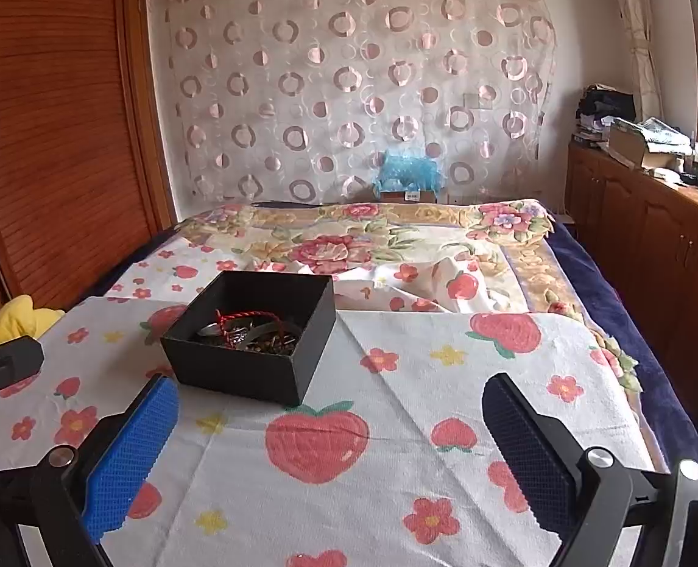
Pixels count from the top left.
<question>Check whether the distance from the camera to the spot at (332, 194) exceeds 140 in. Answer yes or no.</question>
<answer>No</answer>
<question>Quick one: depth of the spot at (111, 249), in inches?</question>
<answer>Depth: 42 in.</answer>
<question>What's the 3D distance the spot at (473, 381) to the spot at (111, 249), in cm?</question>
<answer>Roughly 120 cm in a straight line.</answer>
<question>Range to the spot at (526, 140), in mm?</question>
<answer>1810 mm.</answer>
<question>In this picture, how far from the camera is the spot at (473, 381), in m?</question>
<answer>The camera is 0.30 m from the spot at (473, 381).</answer>
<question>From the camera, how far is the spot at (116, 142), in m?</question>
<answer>1.05 m or so.</answer>
